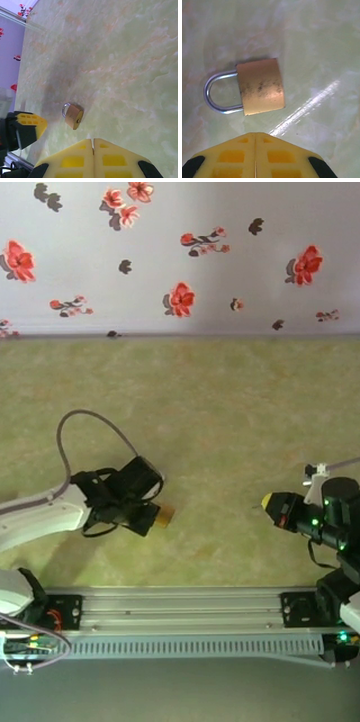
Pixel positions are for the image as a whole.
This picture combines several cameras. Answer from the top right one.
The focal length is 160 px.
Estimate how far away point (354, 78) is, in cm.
16.9
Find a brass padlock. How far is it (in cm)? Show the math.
Position in the image: (260, 86)
Opposite edges: (203, 97), (282, 81)
Apparent size = √((282 - 203)² + (97 - 81)²) = 81 px
True size ≈ 7.6 cm
Depth = focal length × true size / apparent size = 160 × 7.6 / 81 = 15.0 cm
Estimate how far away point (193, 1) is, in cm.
15.0
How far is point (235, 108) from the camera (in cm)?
15.6
